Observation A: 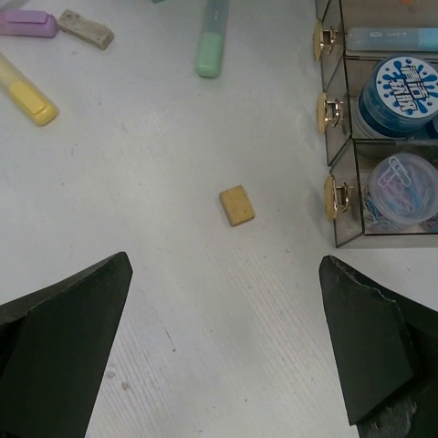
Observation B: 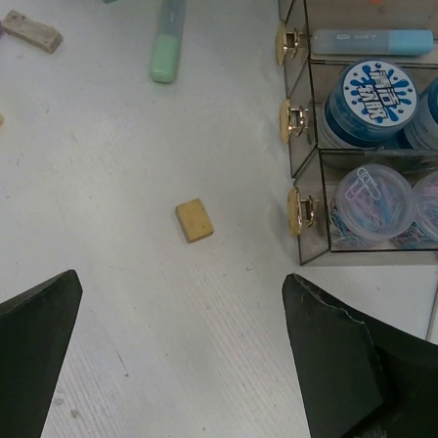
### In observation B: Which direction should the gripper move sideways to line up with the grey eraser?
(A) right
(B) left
(B) left

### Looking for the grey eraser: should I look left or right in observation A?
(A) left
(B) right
(A) left

